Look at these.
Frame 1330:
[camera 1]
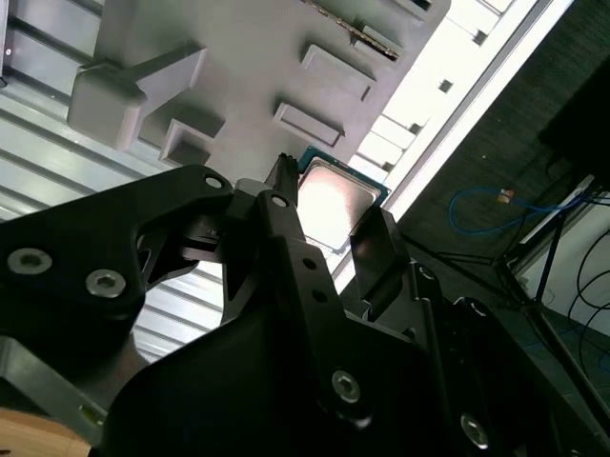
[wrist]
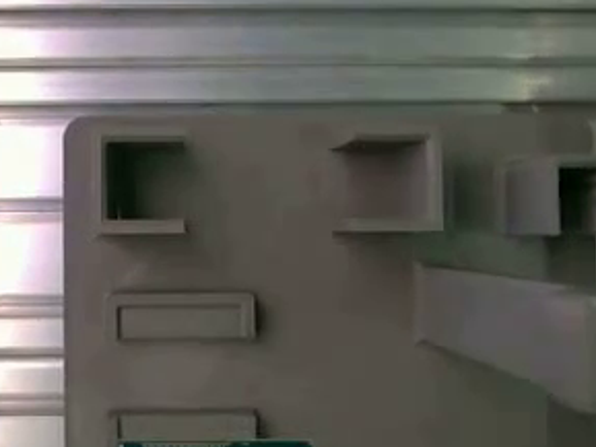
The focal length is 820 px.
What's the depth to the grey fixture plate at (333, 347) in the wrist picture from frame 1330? 339 mm.
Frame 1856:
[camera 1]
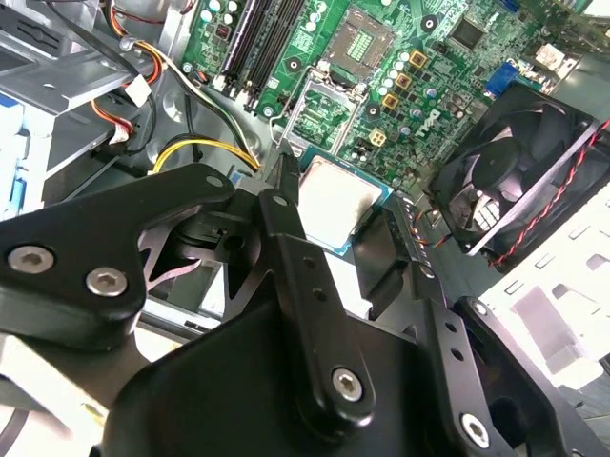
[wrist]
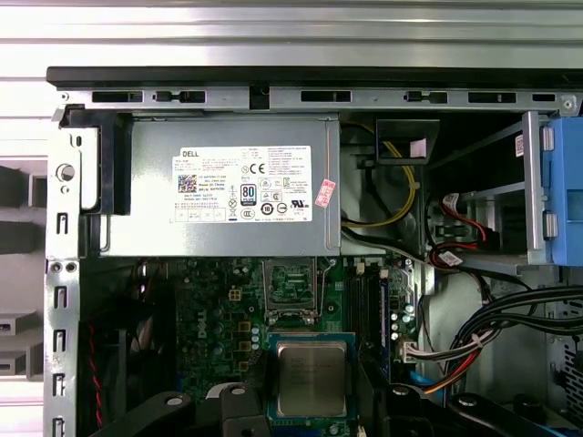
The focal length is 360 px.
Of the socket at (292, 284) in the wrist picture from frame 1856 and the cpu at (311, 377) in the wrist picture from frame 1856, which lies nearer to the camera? The cpu.
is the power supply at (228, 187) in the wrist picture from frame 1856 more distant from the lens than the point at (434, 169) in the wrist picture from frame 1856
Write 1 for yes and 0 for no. 0
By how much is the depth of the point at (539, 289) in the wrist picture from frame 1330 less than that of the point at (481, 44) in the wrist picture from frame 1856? 134 mm.
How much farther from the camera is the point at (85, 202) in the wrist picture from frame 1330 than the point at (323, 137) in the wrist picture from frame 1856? 119 mm.
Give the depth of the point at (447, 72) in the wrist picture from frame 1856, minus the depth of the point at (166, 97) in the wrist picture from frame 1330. -145 mm.
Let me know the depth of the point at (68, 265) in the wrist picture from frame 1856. 185 mm.
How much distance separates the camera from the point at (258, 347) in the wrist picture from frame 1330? 334 mm.
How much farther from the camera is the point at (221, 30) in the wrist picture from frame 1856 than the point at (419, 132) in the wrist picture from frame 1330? 59 mm.
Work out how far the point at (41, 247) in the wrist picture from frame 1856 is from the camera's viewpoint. 348 mm.
